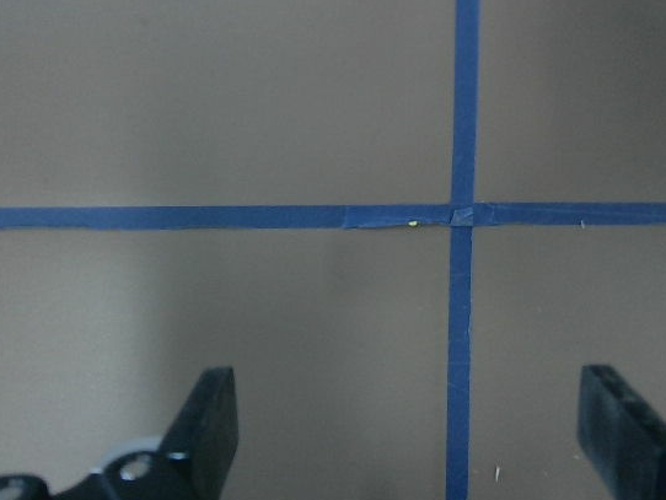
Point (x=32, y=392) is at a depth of 25 cm.
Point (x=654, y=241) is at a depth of 24 cm.
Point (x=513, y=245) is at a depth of 24 cm.
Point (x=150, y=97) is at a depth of 24 cm.
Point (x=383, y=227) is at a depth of 24 cm.
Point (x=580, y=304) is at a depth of 24 cm.
